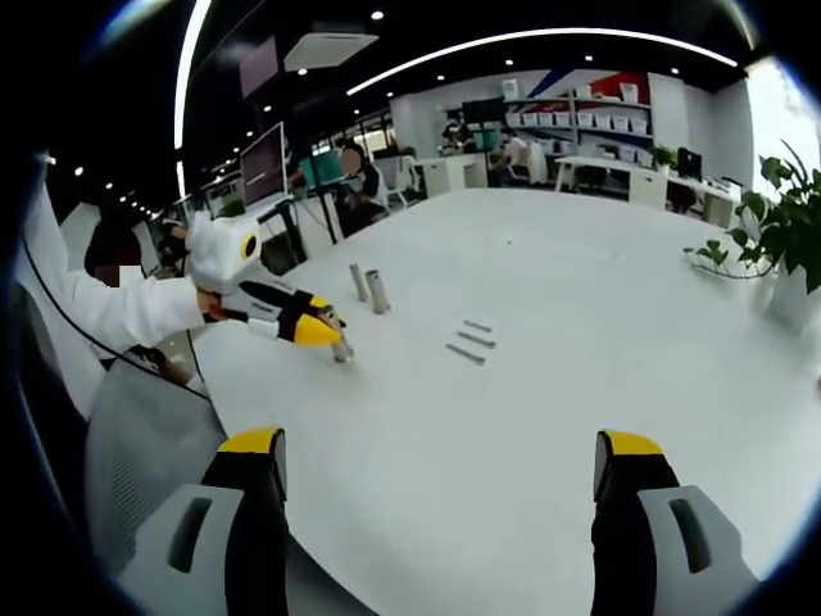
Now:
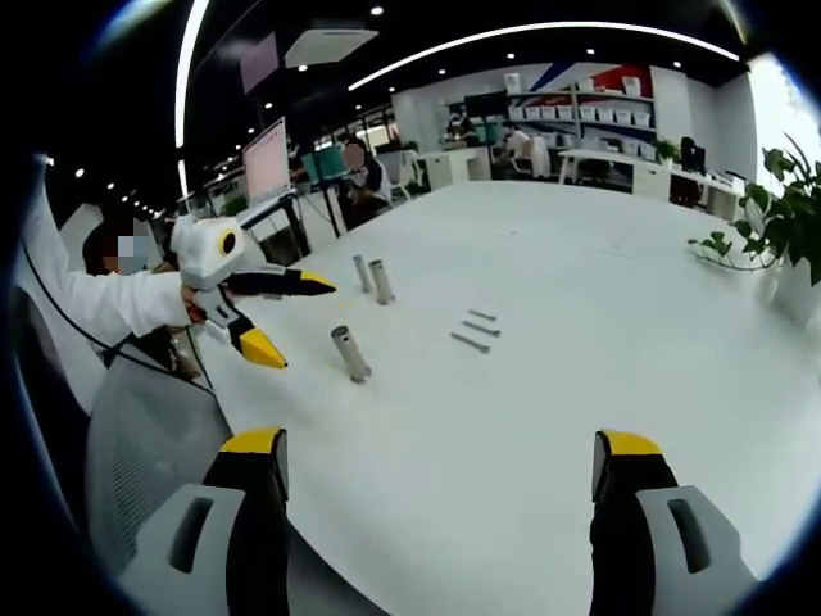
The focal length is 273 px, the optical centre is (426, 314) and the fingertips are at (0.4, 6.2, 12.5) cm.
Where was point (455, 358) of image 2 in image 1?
[450, 368]
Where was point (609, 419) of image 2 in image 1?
[607, 421]
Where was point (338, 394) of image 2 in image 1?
[334, 400]
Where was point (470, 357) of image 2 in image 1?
[465, 368]
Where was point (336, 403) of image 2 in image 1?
[333, 409]
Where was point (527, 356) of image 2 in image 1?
[522, 366]
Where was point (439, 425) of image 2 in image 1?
[434, 433]
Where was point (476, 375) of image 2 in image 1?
[471, 385]
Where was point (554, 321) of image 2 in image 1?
[549, 331]
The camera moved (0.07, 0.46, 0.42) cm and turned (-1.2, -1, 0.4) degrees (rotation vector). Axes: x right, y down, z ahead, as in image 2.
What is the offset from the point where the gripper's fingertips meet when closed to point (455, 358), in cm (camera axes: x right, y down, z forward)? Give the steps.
In image 1: (450, 368)
Lens distortion: small
Corrected for the turn = (450, 368) rotated by (1.2, 1, -0.4) degrees = (455, 362)
Shift in y = 362 - 358 = 4 px, too small to triangulate
Depth by eye: about 28.7 cm
Right of the camera = (x - centre x) * depth / focal length = (455 - 426) * 28.7 / 273 = 3.0 cm
Down from the camera = (y - centre y) * depth / focal length = (358 - 314) * 28.7 / 273 = 4.6 cm
Offset = (right, down, depth) - fingertips = (3.0, 4.6, 28.7) - (0.4, 6.2, 12.5) = (2.6, -1.6, 16.2) cm
Is that point where the fingertips would close? no
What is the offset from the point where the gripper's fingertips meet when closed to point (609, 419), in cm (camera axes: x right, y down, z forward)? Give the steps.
In image 1: (607, 421)
Lens distortion: too large to triangulate
Depth by eye: about 18.5 cm
Right of the camera: about 15.9 cm
Down from the camera: about 9.0 cm
Offset = (right, down, depth) - fingertips = (15.9, 9.0, 18.5) - (0.4, 6.2, 12.5) = (15.5, 2.8, 6.0) cm
Is that point where the fingertips would close? no
